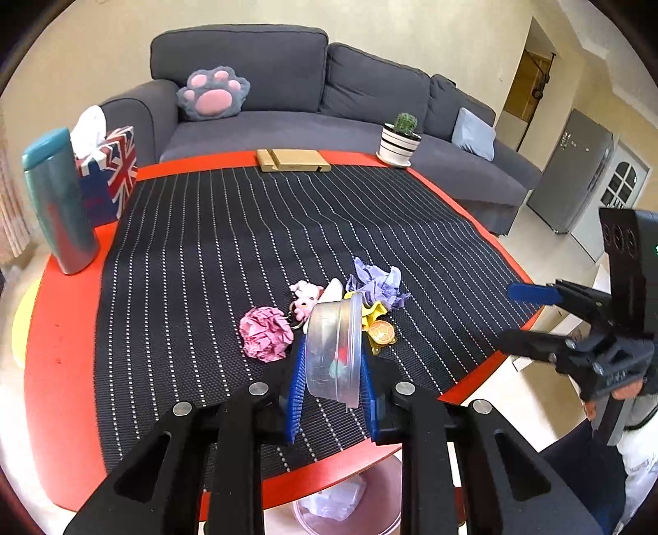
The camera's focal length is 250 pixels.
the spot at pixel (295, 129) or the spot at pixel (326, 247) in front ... the spot at pixel (326, 247)
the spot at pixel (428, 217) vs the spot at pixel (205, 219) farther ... the spot at pixel (428, 217)
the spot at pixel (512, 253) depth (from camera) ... 145 cm
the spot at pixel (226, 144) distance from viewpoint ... 55 cm
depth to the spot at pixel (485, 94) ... 148 cm
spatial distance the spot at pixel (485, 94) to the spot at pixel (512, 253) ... 145 cm
